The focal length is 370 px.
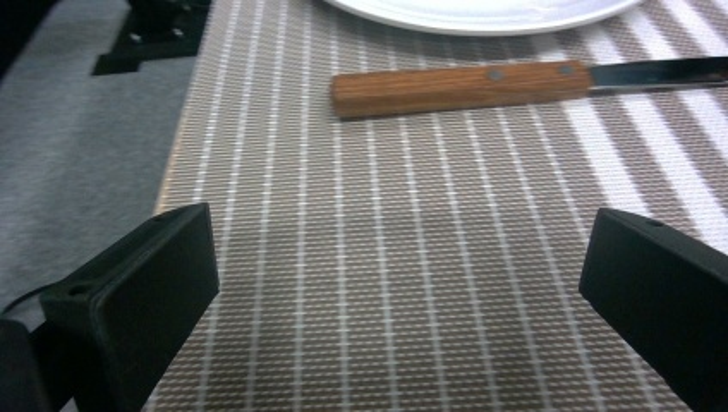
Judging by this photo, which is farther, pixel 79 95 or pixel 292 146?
pixel 79 95

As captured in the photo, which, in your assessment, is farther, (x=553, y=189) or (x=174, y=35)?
(x=174, y=35)

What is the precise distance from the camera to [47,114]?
104.0 centimetres

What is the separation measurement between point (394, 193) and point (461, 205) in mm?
23

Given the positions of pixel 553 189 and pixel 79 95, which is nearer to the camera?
pixel 553 189

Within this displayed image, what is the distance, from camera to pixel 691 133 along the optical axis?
0.135m

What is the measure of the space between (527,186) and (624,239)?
0.173 feet

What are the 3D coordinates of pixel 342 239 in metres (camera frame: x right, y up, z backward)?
(-0.007, -0.011, -0.121)

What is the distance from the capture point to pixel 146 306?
0.063 meters

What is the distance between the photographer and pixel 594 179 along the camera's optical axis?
12.7 centimetres

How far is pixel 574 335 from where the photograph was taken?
0.334 ft

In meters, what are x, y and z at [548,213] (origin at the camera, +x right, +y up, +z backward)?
(0.060, -0.002, -0.122)

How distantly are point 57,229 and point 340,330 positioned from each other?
1.001 meters

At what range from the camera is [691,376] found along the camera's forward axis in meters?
0.064

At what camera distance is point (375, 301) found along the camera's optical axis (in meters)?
0.110

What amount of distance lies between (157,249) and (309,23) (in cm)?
15.3

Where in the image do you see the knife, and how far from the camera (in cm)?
(464, 88), 13.8 cm

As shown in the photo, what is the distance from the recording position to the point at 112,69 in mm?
1136
